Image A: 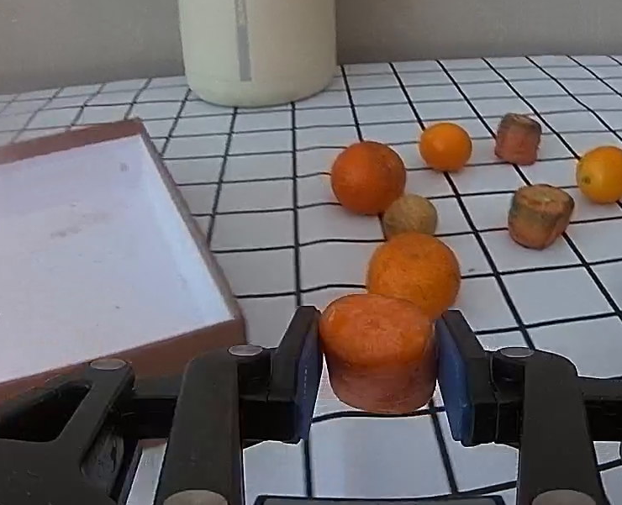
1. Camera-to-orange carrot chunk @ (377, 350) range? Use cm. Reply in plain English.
The camera depth at the orange carrot chunk @ (377, 350) is 13.6cm.
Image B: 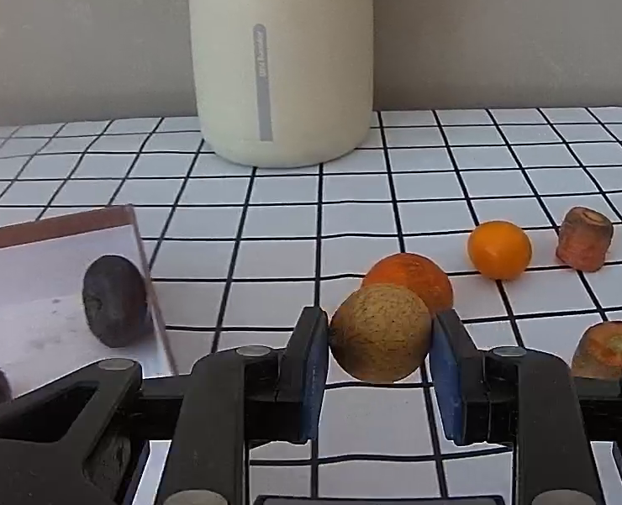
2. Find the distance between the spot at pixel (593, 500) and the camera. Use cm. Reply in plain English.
Measured from the camera, the spot at pixel (593, 500) is 6.2cm away.
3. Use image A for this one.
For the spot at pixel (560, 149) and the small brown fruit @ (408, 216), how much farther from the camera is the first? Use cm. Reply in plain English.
The spot at pixel (560, 149) is farther from the camera than the small brown fruit @ (408, 216) by 10.1cm.
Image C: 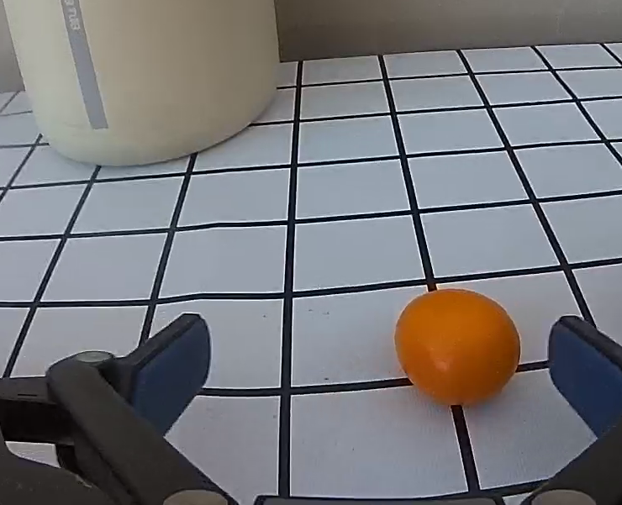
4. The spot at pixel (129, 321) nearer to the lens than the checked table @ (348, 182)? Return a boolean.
True
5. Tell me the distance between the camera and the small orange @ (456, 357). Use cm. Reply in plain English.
The small orange @ (456, 357) lies at roughly 15.4cm from the camera.
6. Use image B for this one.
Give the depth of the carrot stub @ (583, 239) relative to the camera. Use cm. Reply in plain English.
The range from the camera to the carrot stub @ (583, 239) is 31.2cm.
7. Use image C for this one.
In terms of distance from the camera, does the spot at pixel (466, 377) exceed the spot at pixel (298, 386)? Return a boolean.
False
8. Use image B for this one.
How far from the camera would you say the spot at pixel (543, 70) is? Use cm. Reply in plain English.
The distance from the camera to the spot at pixel (543, 70) comes out to 52.6cm.
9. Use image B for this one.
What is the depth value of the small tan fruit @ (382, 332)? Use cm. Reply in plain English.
Along the camera's viewing axis, the small tan fruit @ (382, 332) is 13.8cm out.
